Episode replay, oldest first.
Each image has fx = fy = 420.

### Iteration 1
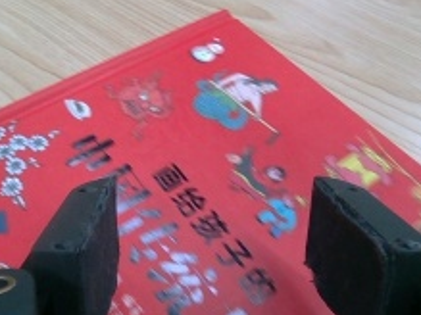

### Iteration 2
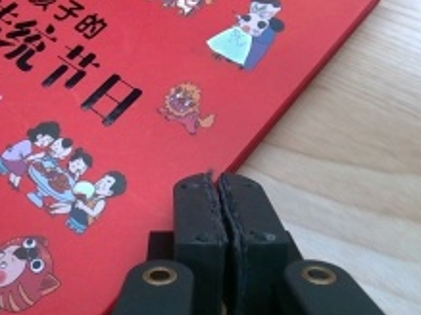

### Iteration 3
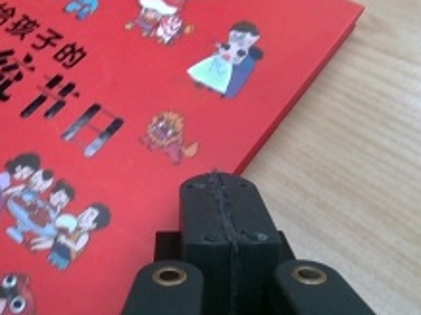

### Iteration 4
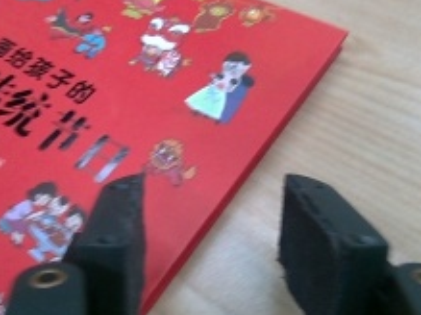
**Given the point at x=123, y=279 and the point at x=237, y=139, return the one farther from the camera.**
point at x=237, y=139

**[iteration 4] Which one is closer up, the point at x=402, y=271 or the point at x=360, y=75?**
point at x=402, y=271

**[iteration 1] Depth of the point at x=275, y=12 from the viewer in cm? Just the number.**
21.7

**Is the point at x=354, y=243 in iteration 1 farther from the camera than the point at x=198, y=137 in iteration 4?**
no

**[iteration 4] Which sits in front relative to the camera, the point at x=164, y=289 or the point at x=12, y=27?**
point at x=164, y=289

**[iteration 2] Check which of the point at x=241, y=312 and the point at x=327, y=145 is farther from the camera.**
point at x=327, y=145

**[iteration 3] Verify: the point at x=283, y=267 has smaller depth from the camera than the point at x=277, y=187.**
yes

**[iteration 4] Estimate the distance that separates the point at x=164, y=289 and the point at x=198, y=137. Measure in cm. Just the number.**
4.7

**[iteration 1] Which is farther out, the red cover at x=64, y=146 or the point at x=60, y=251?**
red cover at x=64, y=146

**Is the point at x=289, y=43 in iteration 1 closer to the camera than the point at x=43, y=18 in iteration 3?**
no

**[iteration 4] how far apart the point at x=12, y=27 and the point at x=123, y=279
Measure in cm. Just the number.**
14.6

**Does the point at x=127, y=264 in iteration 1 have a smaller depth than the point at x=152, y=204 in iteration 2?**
no

